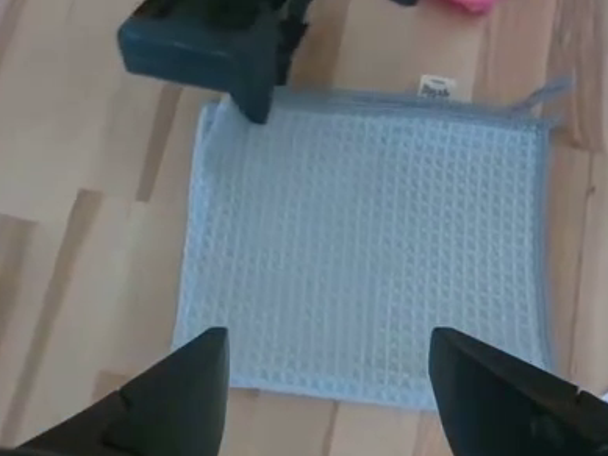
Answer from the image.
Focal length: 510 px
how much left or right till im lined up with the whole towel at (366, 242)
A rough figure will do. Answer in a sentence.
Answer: The lateral offset of the whole towel at (366, 242) from the gripper fingertips is 4 cm right.
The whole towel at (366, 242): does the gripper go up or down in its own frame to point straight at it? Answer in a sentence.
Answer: In the end effector's frame, the vertical direction toward the whole towel at (366, 242) is down.
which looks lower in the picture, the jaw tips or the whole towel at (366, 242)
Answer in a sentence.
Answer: In the picture, the jaw tips appear lower than the whole towel at (366, 242).
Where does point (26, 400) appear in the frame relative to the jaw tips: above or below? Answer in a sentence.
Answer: Point (26, 400) appears below the jaw tips in the frame.
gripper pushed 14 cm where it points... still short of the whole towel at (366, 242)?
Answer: Yep
